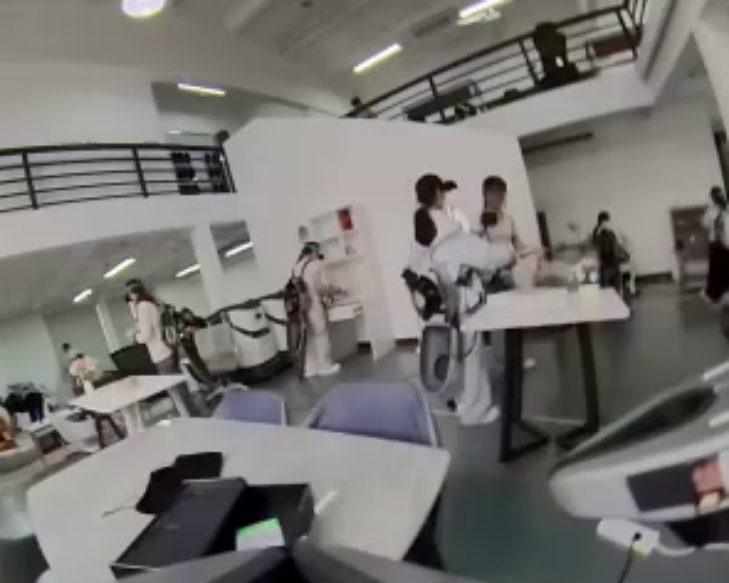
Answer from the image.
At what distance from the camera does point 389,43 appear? I'd estimate 247 in.
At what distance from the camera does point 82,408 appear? I'd estimate 76 in.
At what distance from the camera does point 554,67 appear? I'd estimate 187 in.
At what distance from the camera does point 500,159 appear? I'd estimate 157 in.
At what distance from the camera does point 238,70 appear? I'd estimate 222 in.
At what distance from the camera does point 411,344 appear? I'd estimate 177 in.
